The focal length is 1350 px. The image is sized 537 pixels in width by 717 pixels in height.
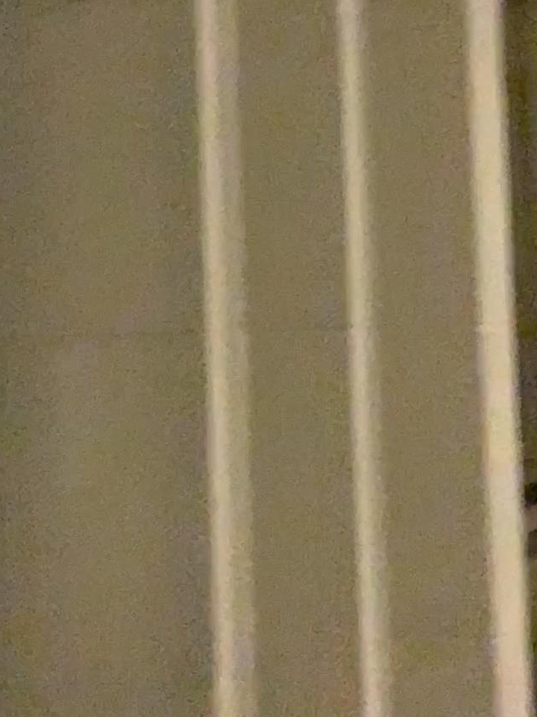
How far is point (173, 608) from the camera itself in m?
2.02

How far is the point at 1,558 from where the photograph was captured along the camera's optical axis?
2.00m

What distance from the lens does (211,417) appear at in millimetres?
2027

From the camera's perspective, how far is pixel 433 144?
7.37 feet

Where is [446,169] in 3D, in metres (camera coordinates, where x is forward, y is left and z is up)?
(2.25, -0.30, 0.32)

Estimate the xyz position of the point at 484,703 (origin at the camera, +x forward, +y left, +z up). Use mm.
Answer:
(2225, -347, -551)

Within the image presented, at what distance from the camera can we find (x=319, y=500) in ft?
6.93

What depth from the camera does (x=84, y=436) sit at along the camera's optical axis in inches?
80.6

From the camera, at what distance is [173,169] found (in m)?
2.00

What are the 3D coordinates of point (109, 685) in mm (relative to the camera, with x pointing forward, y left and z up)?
(2027, 231, -473)

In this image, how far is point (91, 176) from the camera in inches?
79.9

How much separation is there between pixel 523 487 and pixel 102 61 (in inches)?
36.6

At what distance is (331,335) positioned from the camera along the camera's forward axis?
83.5 inches
